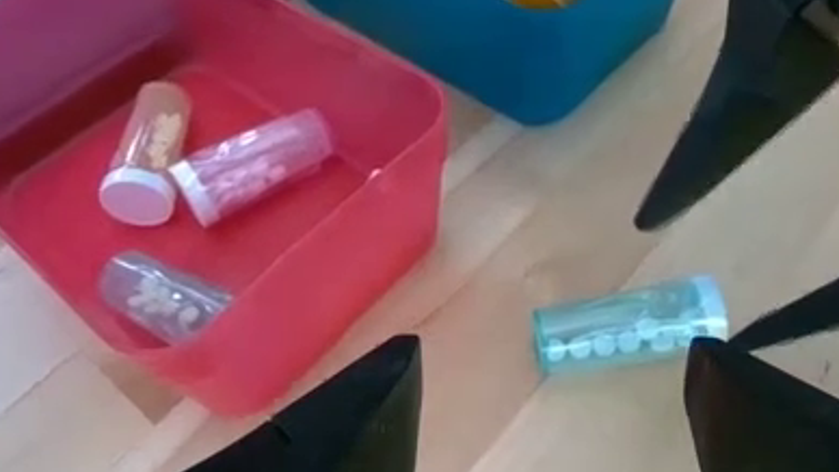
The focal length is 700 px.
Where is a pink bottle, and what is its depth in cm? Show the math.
Position in the image: (230, 174)
Edges: (186, 198), (323, 124)
Size in the image = √((323 - 186)² + (198 - 124)²) = 156 px
Real size ≈ 6.2 cm
Depth = focal length · real size / size in the image = 700 · 6.2 / 156 = 27.8 cm
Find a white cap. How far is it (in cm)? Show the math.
Position in the image: (132, 193)
Edges: (99, 189), (173, 204)
Size in the image = √((173 - 99)² + (204 - 189)²) = 76 px
Real size ≈ 2.9 cm
Depth = focal length · real size / size in the image = 700 · 2.9 / 76 = 26.7 cm
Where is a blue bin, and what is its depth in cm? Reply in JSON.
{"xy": [522, 57], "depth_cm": 28.5}
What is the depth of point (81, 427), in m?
0.24
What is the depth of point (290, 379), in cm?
24.3
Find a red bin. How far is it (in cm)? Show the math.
Position in the image: (3, 96)
Edges: (39, 271), (293, 8)
Size in the image = √((293 - 39)² + (271 - 8)²) = 366 px
Real size ≈ 14.4 cm
Depth = focal length · real size / size in the image = 700 · 14.4 / 366 = 27.5 cm
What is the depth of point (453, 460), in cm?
23.2
